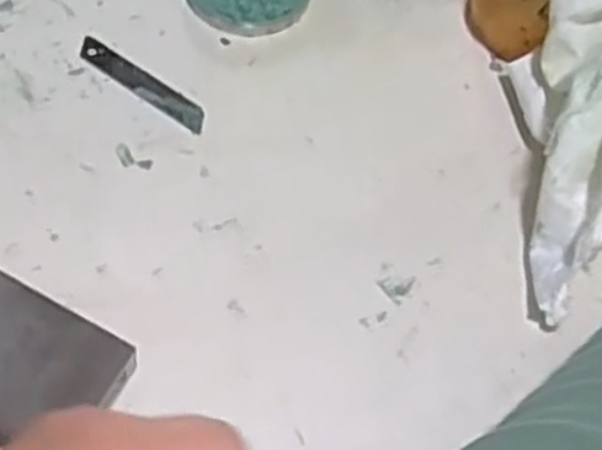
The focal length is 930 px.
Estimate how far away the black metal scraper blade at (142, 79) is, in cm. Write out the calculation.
Edge pixels: (82, 43), (203, 124)
Actual size ≈ 8.9 cm
Size in pixels = sqrt((203 - 82)^2 + (124 - 43)^2) = 146 px
Distance from the camera = focal length * actual size / size in pixels = 930 * 8.9 / 146 = 56.7 cm
